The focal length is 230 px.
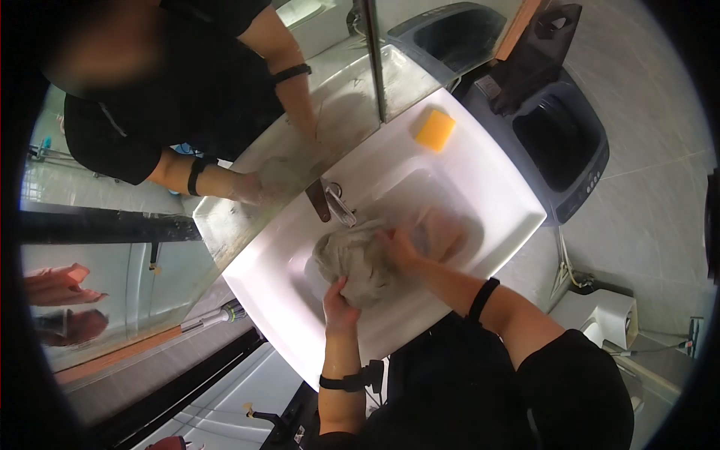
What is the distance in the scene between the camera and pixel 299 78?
16.52 inches

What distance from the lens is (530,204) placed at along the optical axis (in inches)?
19.75

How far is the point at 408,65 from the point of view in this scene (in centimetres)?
53.3

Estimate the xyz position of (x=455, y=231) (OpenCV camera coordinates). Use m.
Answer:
(0.223, 0.016, 0.587)

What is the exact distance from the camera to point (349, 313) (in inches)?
15.76

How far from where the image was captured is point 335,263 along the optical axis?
41.6 centimetres

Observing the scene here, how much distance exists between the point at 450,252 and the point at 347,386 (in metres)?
0.425

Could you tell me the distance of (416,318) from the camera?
0.542 meters

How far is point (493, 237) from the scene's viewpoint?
0.526 metres

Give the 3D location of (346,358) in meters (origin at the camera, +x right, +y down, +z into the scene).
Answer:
(-0.048, 0.250, 0.379)

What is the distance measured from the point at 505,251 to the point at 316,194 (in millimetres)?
466

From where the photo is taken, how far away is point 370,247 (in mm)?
571

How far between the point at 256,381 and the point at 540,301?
186.5 cm

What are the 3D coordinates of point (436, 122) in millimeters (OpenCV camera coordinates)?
(166, -265, 533)

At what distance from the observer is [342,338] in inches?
15.45
